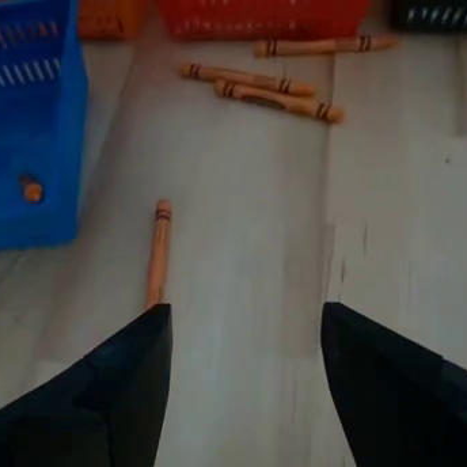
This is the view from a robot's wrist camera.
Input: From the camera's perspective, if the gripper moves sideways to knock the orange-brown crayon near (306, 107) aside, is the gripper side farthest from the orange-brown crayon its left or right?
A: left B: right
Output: A
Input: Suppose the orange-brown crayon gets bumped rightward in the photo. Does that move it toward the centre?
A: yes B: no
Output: B
